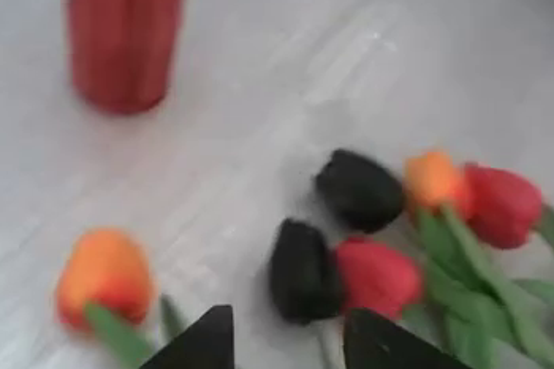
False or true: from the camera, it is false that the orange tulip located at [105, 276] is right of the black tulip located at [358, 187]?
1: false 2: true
2: true
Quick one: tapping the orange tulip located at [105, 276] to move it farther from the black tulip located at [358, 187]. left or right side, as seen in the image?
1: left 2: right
2: right
